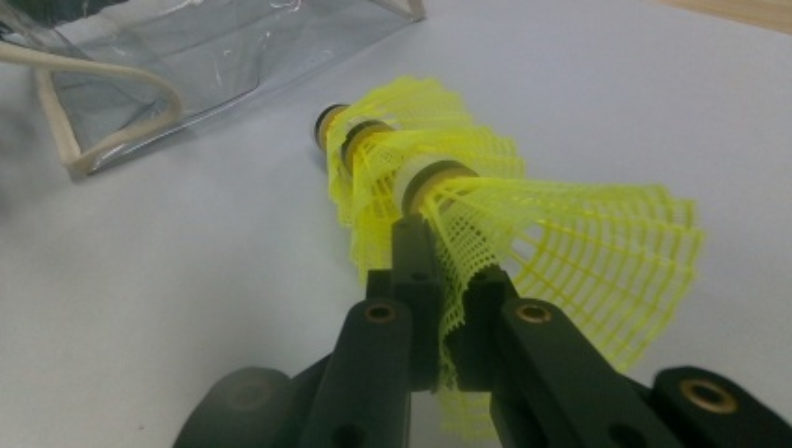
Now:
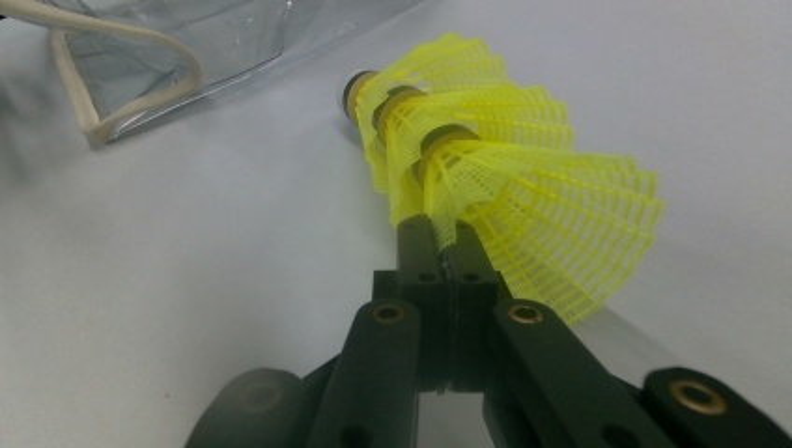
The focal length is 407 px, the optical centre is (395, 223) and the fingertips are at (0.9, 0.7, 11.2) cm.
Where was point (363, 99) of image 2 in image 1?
[332, 133]
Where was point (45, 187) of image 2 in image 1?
[25, 220]
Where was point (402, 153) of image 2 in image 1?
[364, 188]
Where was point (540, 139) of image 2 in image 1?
[497, 171]
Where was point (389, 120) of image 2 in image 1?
[355, 155]
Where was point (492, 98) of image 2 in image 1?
[451, 133]
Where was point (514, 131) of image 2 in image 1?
[474, 163]
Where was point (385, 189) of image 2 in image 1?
[350, 223]
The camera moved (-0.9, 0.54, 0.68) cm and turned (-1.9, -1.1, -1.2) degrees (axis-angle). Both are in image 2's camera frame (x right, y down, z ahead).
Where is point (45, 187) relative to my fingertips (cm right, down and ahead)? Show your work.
Match in image 1: (25, 220)
Lens distortion: small
Without the rotation = (25, 220) rotated by (1.9, 1.1, 1.2) degrees = (39, 199)
Disparity in y = 199 - 187 = 12 px
Pixels from centre = 199 - 223 = -24 px
Depth = (focal length × move down - pixels from centre × move ahead) / disparity = (407 × 0.54 - (-24) × 0.68) / 12 = (219.78 - (-16.32)) / 12 = 236.1 / 12 = 19.7 cm
Right of the camera ≈ -17.1 cm
Down from the camera ≈ -1.7 cm
From the fingertips = (right, down, depth) - fingertips = (-17.1, -1.7, 19.7) - (0.9, 0.7, 11.2) = (-18.0, -2.4, 8.5) cm
Between the fingers? no
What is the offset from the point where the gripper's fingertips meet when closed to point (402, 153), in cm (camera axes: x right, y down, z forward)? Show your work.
Match in image 1: (364, 188)
Lens distortion: small
Without the rotation = (364, 188) rotated by (1.9, 1.1, 1.2) degrees = (373, 174)
Disparity in x = 373 - 402 = -29 px
Pixels from centre = 373 - 395 = -22 px
Depth = (focal length × move right - pixels from centre × move ahead) / disparity = (407 × (-0.9) - (-22) × 0.68) / (-29) = (-366.3 - (-14.96)) / (-29) = -351.34 / (-29) = 12.1 cm
Right of the camera = (x - centre x) × depth / focal length = (402 - 395) × 12.1 / 407 = 0.2 cm
Down from the camera = (y - centre y) × depth / focal length = (153 - 223) × 12.1 / 407 = -2.1 cm
From the fingertips = (right, down, depth) - fingertips = (0.2, -2.1, 12.1) - (0.9, 0.7, 11.2) = (-0.7, -2.8, 0.9) cm
Between the fingers? no
